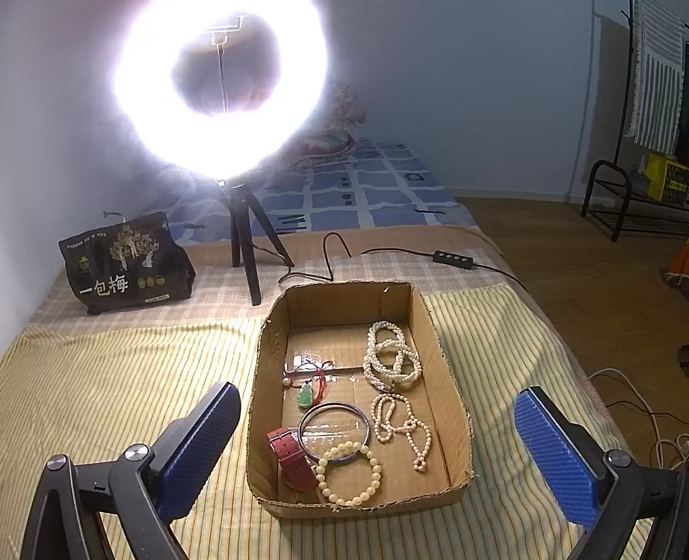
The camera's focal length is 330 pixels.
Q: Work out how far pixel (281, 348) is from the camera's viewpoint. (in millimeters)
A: 378
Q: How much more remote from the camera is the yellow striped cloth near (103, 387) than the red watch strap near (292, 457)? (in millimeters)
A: 125
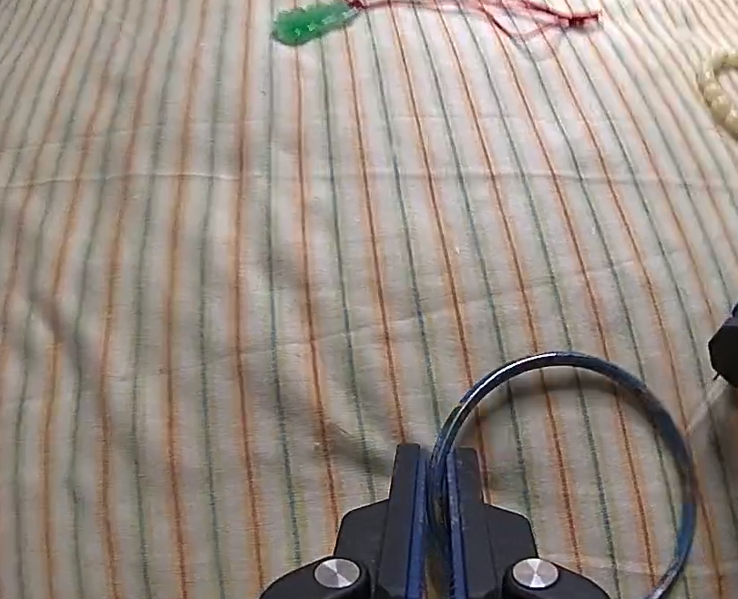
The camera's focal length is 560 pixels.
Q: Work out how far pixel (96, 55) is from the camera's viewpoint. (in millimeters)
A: 185
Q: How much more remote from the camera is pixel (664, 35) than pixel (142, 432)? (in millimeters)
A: 71
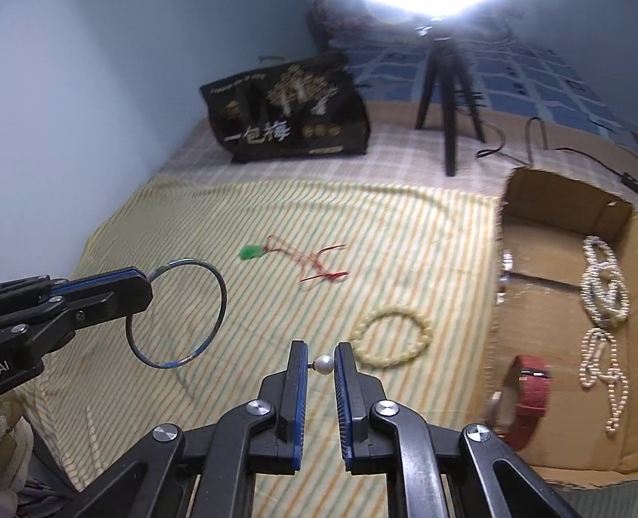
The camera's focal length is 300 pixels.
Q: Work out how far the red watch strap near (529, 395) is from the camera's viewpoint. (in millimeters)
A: 124
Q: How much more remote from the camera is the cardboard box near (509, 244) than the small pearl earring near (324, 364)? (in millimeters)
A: 133
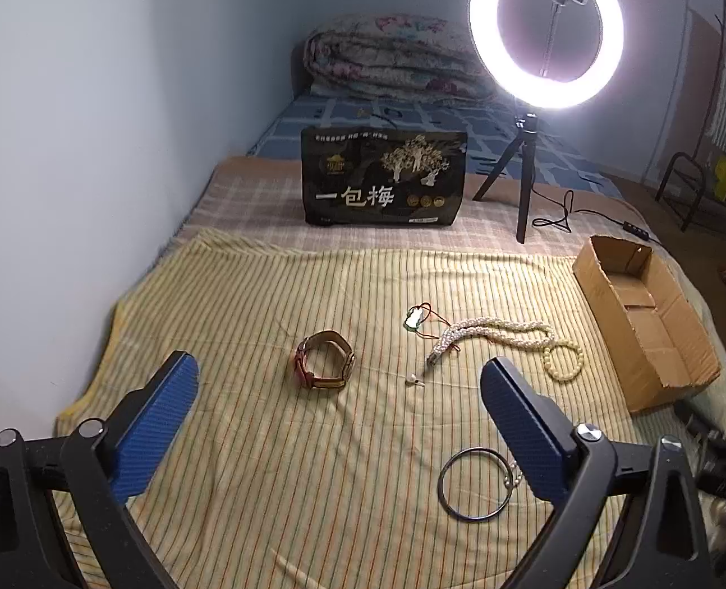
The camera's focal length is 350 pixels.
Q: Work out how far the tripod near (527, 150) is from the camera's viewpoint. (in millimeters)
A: 462
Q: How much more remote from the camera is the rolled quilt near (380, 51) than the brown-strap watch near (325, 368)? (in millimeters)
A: 623
